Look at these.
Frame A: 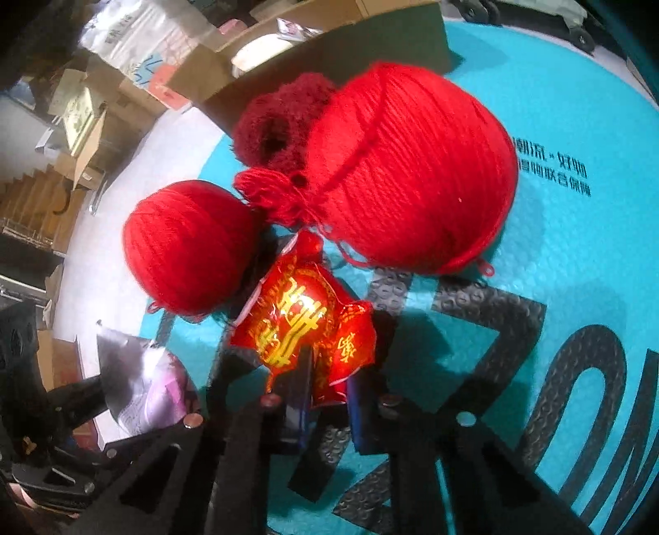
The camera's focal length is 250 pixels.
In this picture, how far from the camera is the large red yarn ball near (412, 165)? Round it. 6 cm
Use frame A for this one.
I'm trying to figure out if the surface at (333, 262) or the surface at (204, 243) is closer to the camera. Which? the surface at (204, 243)
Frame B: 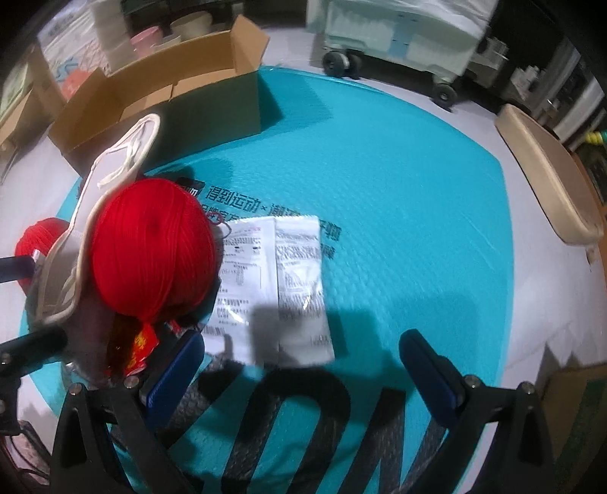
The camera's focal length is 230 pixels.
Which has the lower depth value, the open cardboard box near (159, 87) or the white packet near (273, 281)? the white packet
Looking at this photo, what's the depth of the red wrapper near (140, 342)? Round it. 15 cm
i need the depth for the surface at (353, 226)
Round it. 22 cm
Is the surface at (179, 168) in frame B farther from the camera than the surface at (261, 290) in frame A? yes
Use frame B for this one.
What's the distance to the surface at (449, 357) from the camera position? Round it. 18 cm
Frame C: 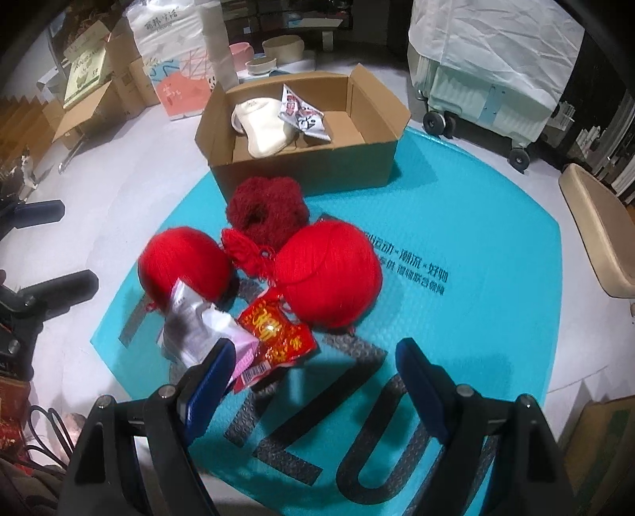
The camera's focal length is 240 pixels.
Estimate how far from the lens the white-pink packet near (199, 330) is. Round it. 20 cm
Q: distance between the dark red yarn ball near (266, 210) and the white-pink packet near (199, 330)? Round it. 14 cm
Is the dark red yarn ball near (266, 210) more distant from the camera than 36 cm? no
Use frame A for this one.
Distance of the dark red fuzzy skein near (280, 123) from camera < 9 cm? no
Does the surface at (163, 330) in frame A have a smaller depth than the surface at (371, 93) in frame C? yes
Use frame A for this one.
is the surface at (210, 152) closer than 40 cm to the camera yes
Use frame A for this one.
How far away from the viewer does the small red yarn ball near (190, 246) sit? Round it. 13 cm
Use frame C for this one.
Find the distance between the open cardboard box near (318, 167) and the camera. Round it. 28 cm
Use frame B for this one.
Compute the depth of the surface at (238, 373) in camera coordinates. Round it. 18 cm
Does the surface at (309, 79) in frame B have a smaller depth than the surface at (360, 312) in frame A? no
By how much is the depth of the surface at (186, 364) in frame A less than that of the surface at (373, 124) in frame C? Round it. 12 cm
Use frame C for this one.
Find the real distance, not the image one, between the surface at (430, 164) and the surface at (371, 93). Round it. 16 cm
